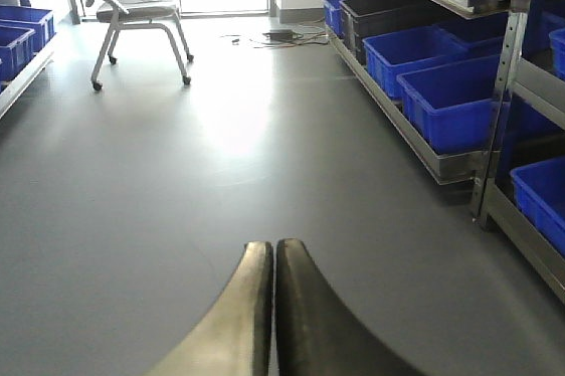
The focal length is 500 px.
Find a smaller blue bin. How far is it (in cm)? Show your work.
Location: (408, 50)
Opposite edges: (371, 76), (442, 31)
Size in pixels = √((442 − 371)² + (76 − 31)²) = 84 px
Physical size ≈ 36.6 cm
Distance = focal length × physical size / size in pixels = 500 × 36.6 / 84 = 217.9 cm
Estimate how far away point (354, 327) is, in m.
0.080
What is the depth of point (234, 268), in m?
1.530
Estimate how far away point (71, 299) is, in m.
1.439
